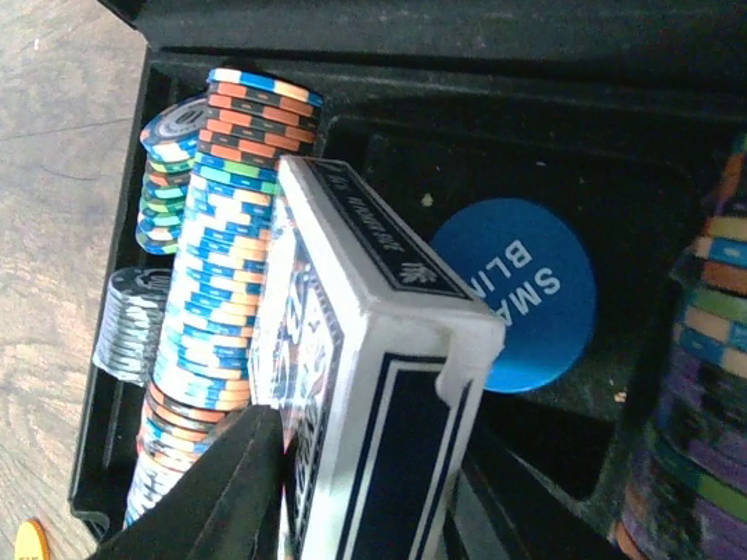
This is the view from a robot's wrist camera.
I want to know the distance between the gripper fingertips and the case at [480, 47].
81 mm.

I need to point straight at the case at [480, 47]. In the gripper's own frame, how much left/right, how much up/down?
Right 25 mm; up 60 mm.

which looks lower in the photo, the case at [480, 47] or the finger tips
The finger tips.

